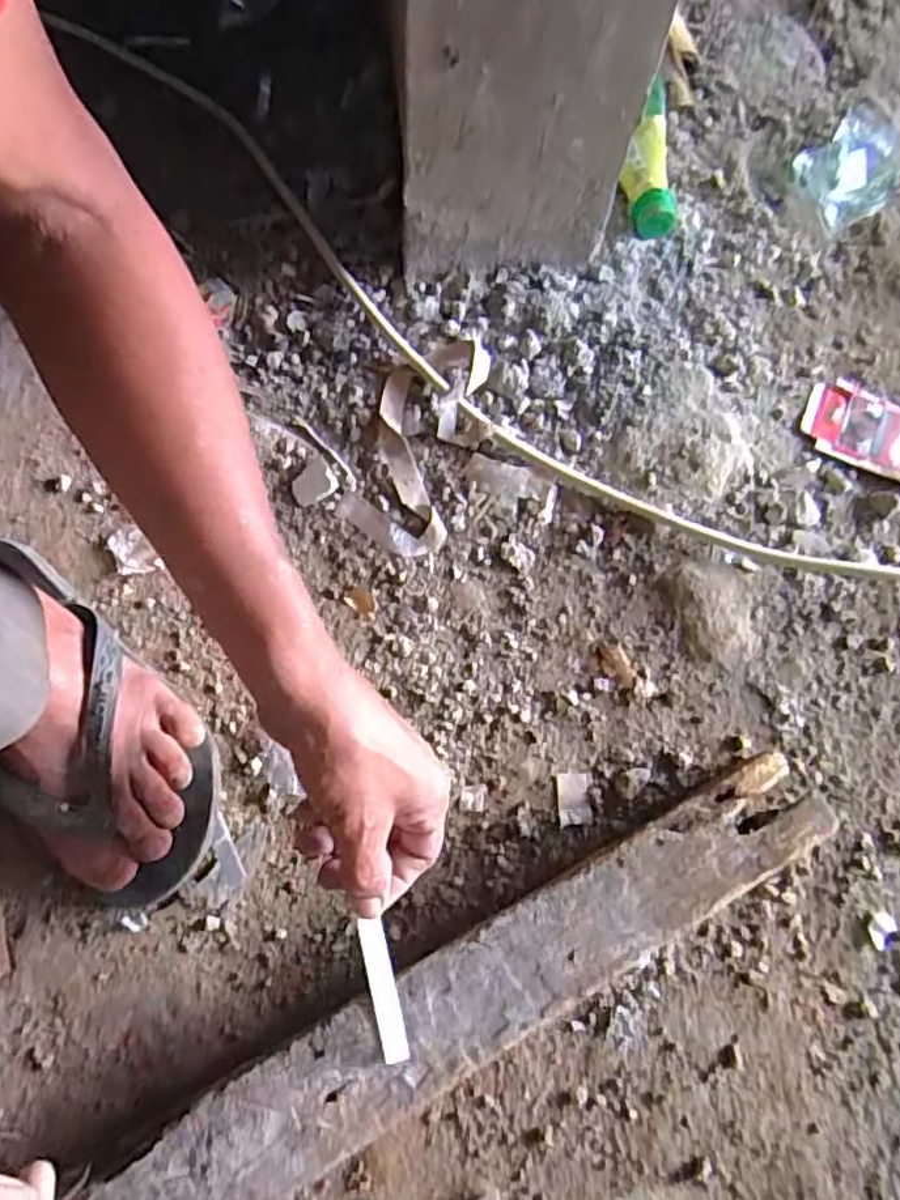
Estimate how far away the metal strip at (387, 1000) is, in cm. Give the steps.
Edge pixels: (368, 918), (399, 1065)
True span ~ 7.9 cm
Span in the image = sqrt((399 - 368)**2 + (1065 - 918)**2) = 150 px
Focal length ~ 740 px
Distance from the camera = focal length * true span / span in the image = 740 * 7.9 / 150 = 39.0 cm
